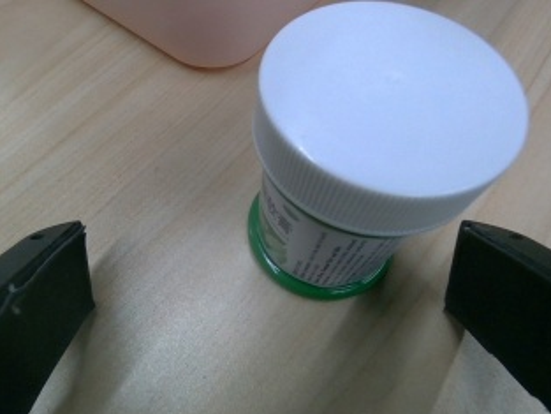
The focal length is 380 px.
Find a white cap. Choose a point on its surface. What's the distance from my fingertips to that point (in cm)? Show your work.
Where the fingertips would meet: pixel (263, 237), depth ≈ 11.4 cm
White cap: pixel (393, 118), depth ≈ 5.7 cm
Ahead = object depth - fingertip depth = 5.7 - 11.4 = -5.7 cm
Right of the fingertips ≈ 1.5 cm
Down from the fingertips ≈ -2.1 cm
Total distance = √(ahead² + right² + down²) = √((-5.7)² + 1.5² + (-2.1)²) = 6.3 cm
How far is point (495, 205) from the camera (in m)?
0.113
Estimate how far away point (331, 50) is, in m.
0.063
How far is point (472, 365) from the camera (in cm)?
9.3
